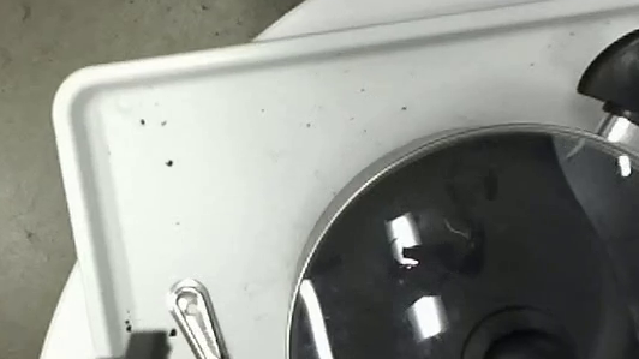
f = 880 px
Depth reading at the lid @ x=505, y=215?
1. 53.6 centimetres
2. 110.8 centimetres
1
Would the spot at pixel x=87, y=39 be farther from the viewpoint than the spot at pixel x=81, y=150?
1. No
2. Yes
2
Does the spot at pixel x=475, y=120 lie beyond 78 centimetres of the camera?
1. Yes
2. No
2
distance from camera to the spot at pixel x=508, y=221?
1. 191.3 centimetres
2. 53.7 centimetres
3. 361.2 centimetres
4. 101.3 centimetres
2
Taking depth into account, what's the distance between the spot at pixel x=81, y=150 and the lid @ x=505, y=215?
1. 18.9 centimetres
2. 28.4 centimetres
2
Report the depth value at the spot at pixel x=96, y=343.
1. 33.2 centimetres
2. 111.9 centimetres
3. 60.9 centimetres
3
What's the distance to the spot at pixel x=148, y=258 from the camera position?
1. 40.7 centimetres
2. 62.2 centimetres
2
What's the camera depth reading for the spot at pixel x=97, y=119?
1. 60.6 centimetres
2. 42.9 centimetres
1
